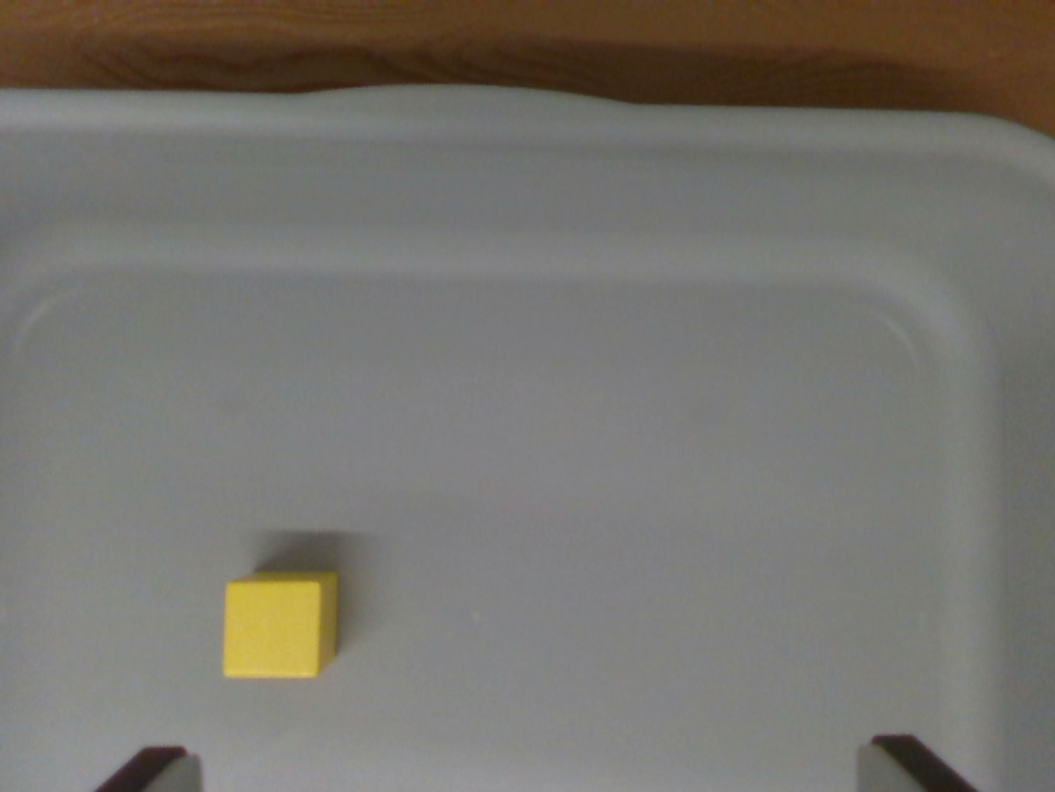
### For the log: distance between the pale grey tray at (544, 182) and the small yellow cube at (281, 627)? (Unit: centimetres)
Approx. 25.2 centimetres

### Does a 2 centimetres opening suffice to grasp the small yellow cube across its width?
No

